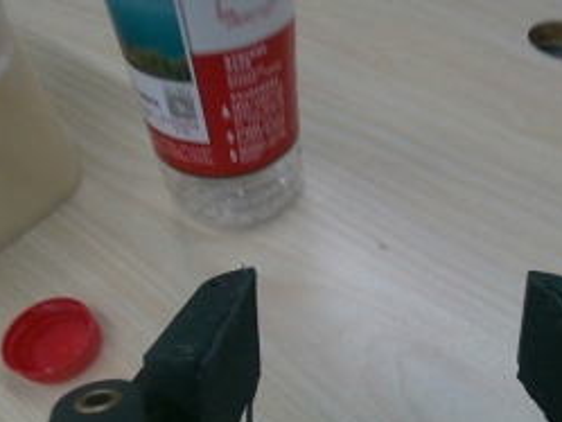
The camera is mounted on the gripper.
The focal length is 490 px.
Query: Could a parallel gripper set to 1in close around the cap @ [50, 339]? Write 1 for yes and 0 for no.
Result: 0
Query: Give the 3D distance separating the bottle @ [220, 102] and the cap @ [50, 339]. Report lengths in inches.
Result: 5in
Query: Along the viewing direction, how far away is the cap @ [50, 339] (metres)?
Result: 0.19m
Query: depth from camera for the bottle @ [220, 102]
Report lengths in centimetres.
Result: 17cm
